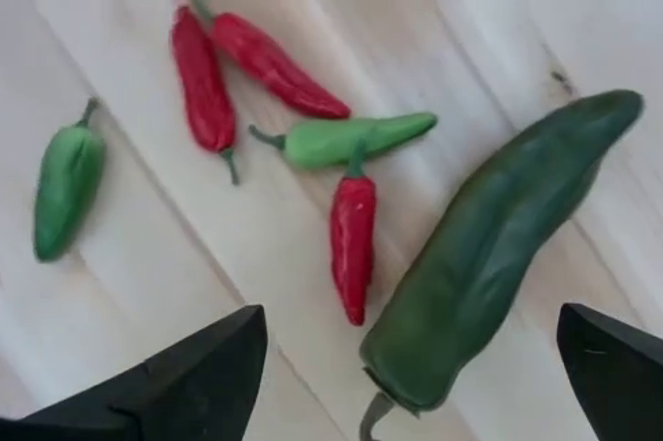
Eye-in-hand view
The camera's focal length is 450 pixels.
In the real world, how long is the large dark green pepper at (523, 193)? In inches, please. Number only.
6
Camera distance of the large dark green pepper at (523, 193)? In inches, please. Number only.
6
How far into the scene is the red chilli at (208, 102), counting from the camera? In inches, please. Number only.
6
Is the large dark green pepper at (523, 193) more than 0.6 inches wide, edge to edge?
yes
